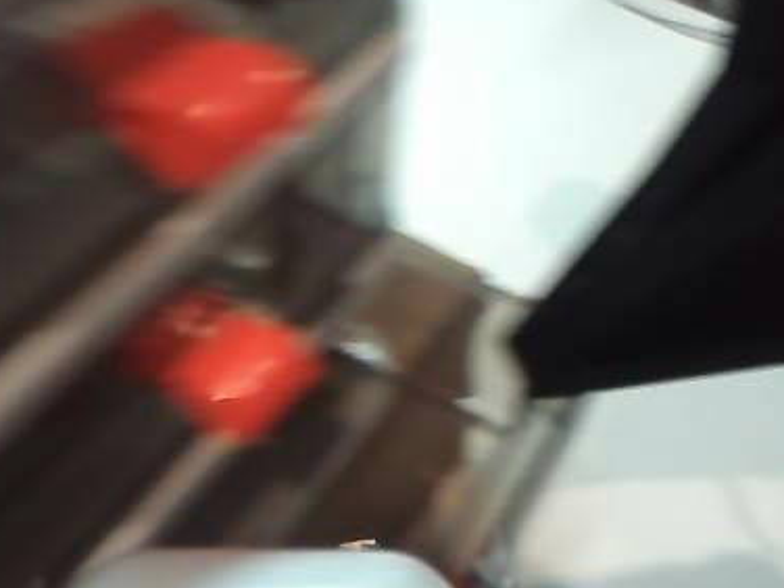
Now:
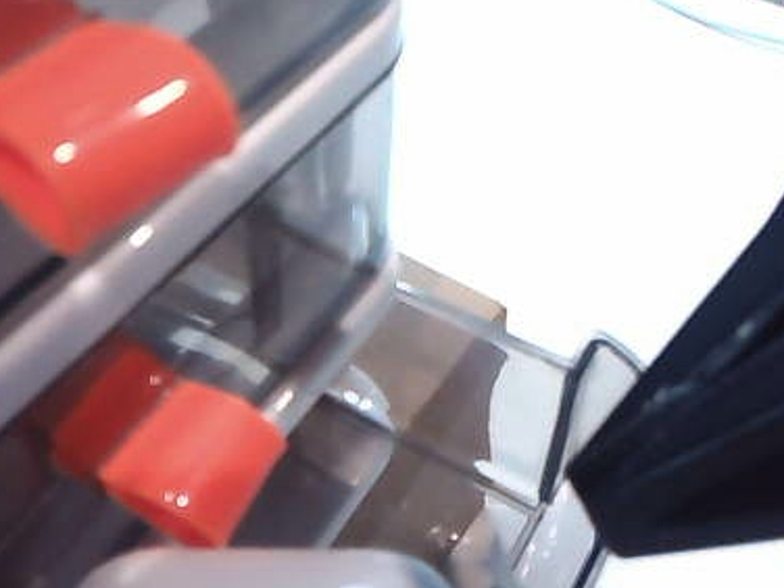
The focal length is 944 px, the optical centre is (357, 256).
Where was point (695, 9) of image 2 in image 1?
[646, 7]
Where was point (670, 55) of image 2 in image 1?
[623, 48]
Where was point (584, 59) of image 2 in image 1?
[546, 52]
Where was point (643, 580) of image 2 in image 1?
[591, 498]
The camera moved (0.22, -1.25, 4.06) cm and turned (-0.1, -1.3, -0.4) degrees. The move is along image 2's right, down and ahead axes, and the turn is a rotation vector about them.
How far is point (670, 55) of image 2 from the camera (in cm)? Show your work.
In image 1: (623, 48)
Lens distortion: small
With the camera's turn undone = (623, 48) rotated by (0.1, 1.3, 0.4) degrees = (648, 47)
Shift in x = 648 − 670 = -22 px
Pixels from centre = 648 − 357 = 291 px
Depth = (focal length × move right − pixels from centre × move ahead) / shift = (944 × 0.22 − 291 × 4.06) / (-22) = (207.68 − 1181.46) / (-22) = -973.78 / (-22) = 44.3 cm
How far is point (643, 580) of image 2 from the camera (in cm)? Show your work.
In image 1: (591, 498)
Lens distortion: small
With the camera's turn undone = (591, 498) rotated by (0.1, 1.3, 0.4) degrees = (612, 499)
Shift in y = 499 − 580 = -81 px
Pixels from centre = 499 − 256 = 243 px
Depth = (focal length × move down − pixels from centre × move ahead) / shift = (944 × (-1.25) − 243 × 4.06) / (-81) = (-1180 − 986.58) / (-81) = -2166.58 / (-81) = 26.7 cm
